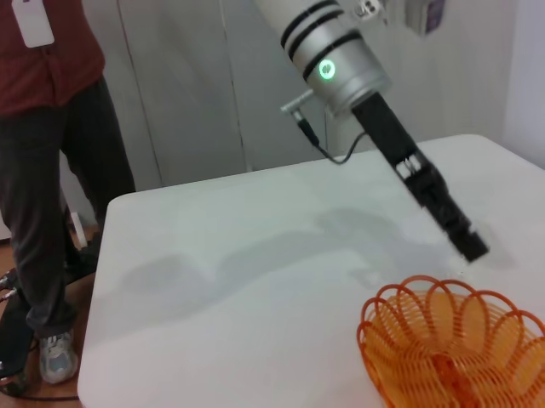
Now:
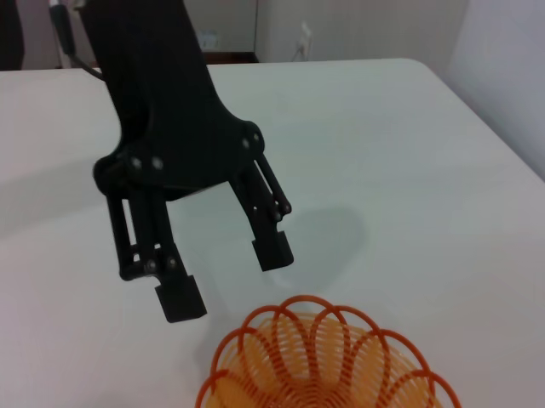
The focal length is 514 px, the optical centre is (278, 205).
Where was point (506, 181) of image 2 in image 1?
out of view
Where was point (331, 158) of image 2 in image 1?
[417, 209]
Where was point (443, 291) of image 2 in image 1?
[528, 288]
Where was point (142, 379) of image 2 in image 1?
[307, 355]
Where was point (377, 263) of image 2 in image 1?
[470, 274]
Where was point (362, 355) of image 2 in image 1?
[467, 314]
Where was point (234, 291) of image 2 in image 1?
[360, 300]
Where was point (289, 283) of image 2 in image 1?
hidden
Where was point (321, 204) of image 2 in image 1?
[415, 240]
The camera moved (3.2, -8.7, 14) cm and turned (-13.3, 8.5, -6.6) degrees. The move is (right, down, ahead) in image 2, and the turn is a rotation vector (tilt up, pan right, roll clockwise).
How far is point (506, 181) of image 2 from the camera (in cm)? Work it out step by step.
Same point in image 1: out of view, so can't triangulate
Depth ~ 52.8 cm
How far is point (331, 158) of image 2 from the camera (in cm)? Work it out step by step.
Same point in image 1: (417, 209)
Lens distortion: small
Without the rotation = (417, 209) rotated by (13.3, -8.5, 6.6) degrees = (345, 101)
Shift in y = 101 - 158 = -57 px
Pixels from centre = 101 - 205 = -104 px
Depth = (focal length * move down - pixels from centre * move ahead) / shift = (514 * (-8.7) - (-104) * 14) / (-57) = (-4471.8 - (-1456)) / (-57) = -3015.8 / (-57) = 52.9 cm
